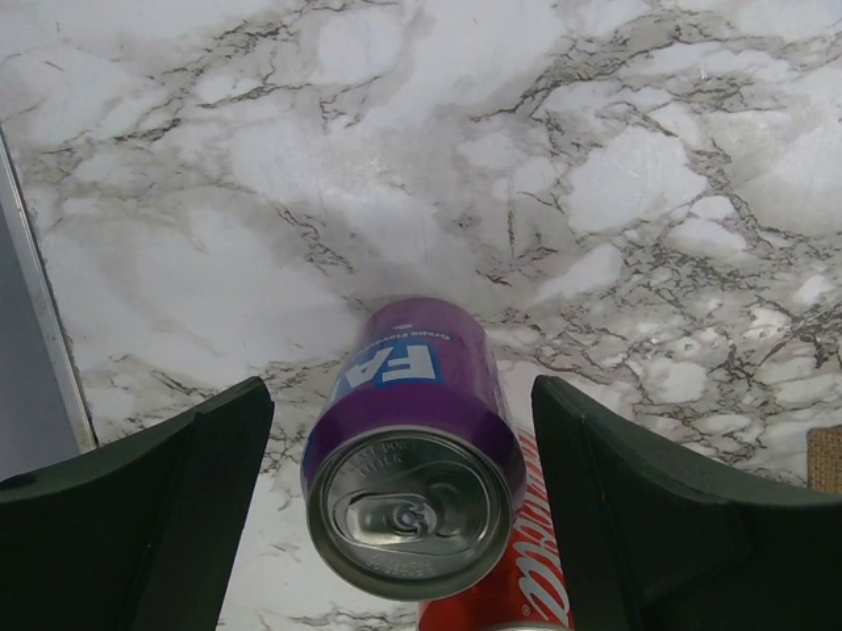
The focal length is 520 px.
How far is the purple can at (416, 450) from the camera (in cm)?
14.0
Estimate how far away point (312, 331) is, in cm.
24.1
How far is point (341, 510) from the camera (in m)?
0.135
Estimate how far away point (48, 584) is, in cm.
6.2
